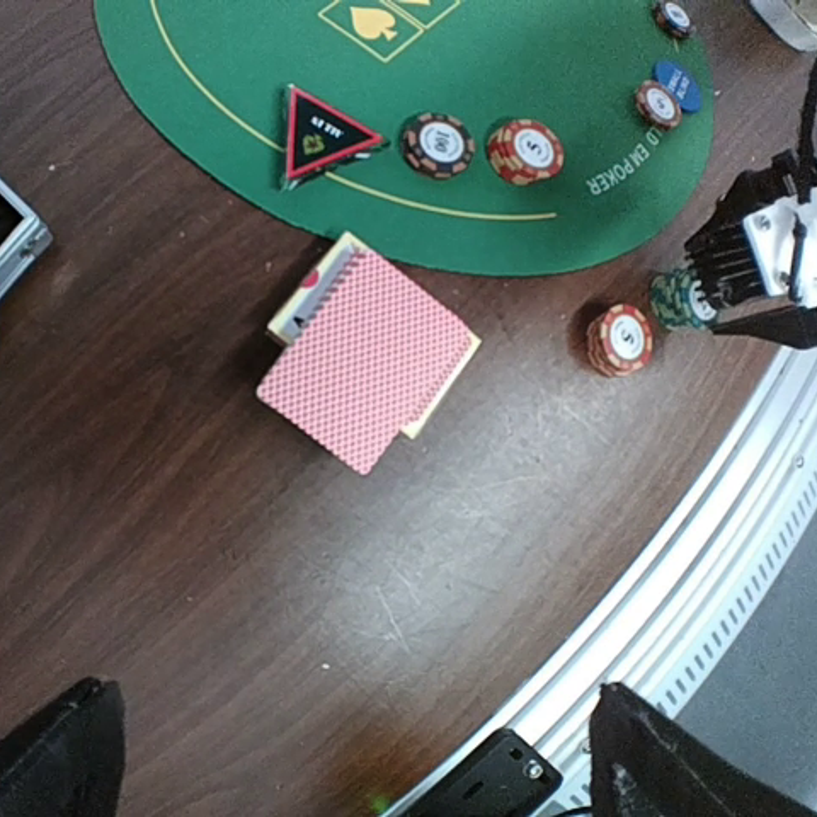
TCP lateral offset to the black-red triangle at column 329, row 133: 1.3 cm left
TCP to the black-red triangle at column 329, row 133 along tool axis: 26.5 cm
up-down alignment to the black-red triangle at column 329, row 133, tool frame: 11.5 cm up
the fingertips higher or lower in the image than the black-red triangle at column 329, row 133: lower
